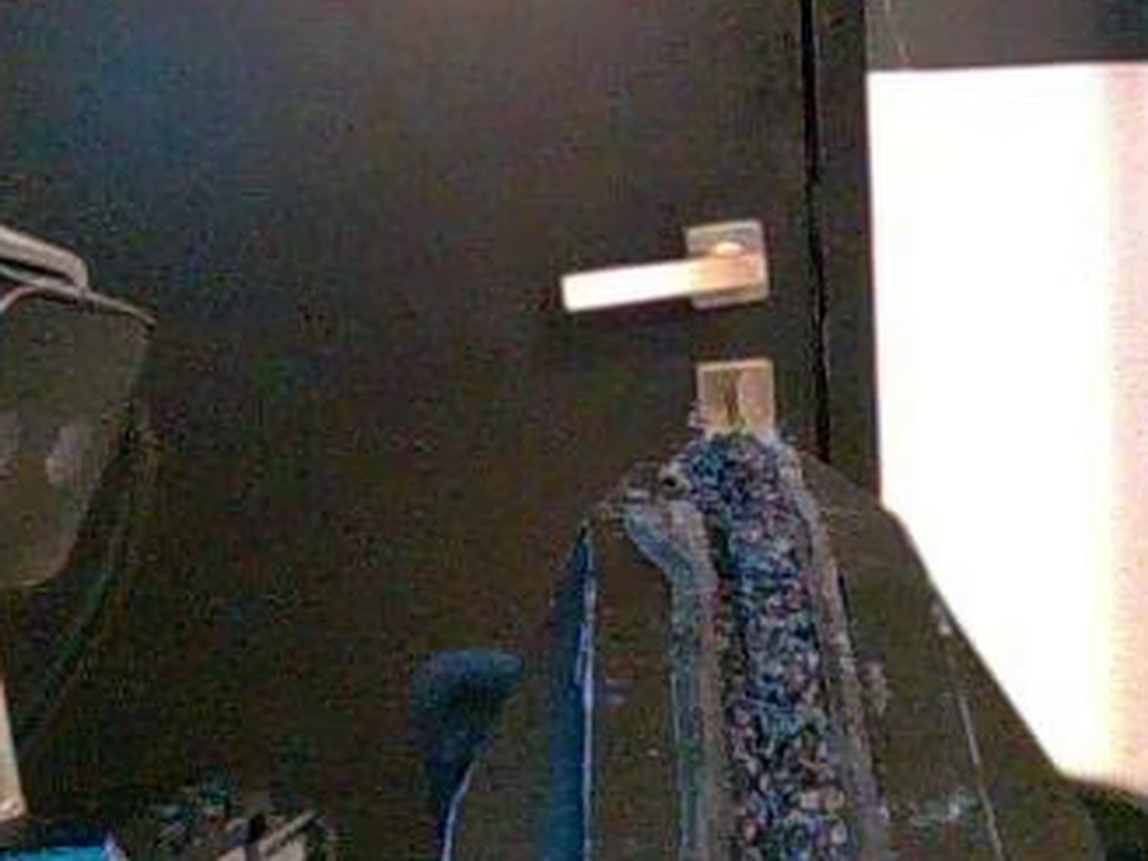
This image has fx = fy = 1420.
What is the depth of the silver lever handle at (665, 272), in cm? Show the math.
True size: about 13.0 cm
Edges: (560, 287), (765, 258)
Size in pixels = sqrt((765 - 560)^2 + (287 - 258)^2) = 207 px
Distance = focal length * true size / size in pixels = 1420 * 13.0 / 207 = 89.2 cm
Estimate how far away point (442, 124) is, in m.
0.864
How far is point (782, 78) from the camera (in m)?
0.890
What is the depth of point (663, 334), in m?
0.892
